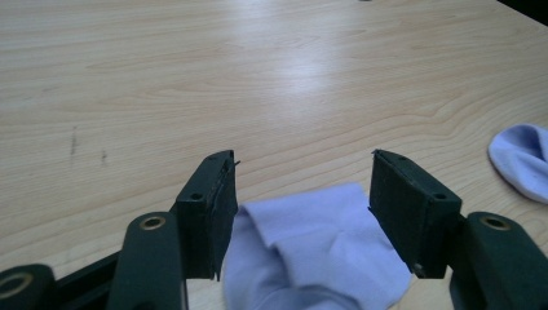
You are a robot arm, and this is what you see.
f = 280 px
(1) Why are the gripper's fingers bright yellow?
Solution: They aren't yellow; they're black.
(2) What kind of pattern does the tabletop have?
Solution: The tabletop has a light wood grain pattern.
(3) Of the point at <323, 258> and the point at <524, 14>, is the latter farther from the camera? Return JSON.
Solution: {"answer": true}
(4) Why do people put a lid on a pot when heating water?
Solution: A lid keeps the heat in, so the water boils sooner.
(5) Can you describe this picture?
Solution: A black two-fingered gripper is positioned over a crumpled pale lilac cloth on a light wooden surface, with another piece of similar cloth at the right edge.
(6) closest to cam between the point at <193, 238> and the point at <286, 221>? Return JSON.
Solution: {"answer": "point at <193, 238>"}
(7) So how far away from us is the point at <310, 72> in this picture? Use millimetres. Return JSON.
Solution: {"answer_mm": 293}
